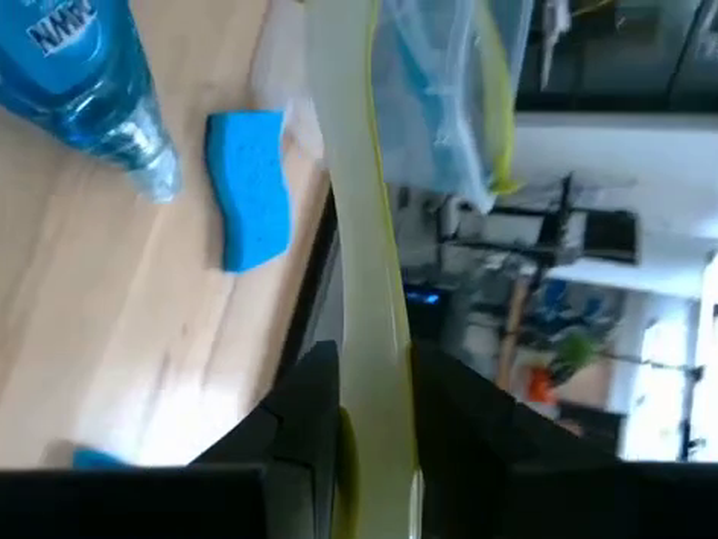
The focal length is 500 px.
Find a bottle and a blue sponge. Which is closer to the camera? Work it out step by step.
Bottle: pixel (46, 54), depth ≈ 17.3 cm
Blue sponge: pixel (242, 145), depth ≈ 31.5 cm
Compare the depths: 17.3 < 31.5
Closer: bottle
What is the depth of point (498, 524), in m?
0.061
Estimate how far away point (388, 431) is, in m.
0.093
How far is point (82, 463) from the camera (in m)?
0.255
